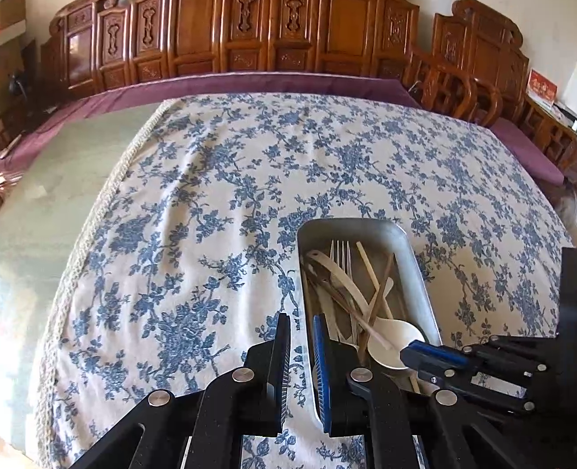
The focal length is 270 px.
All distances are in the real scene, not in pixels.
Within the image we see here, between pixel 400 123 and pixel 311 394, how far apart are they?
1.976 ft

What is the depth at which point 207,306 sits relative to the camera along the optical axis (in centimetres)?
27.5

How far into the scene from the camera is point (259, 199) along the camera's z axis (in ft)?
1.251

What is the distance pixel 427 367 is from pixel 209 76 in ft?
4.231

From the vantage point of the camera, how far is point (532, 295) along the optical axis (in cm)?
29.1

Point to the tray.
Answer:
(408,271)

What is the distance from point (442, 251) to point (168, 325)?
0.356 m

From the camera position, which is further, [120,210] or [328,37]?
[328,37]

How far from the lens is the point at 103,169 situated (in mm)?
429

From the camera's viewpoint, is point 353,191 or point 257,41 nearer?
point 353,191

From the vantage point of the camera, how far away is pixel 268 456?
0.181 metres

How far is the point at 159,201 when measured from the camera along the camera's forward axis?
37.4 cm

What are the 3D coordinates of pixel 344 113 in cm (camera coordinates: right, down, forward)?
(12.5, -28.0, 58.1)

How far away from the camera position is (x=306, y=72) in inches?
43.30

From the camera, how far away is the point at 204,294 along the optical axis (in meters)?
0.283

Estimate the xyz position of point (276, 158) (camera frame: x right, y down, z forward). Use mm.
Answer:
(-21, -127, 446)

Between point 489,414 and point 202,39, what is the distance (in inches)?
57.88

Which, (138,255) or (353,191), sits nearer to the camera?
(138,255)
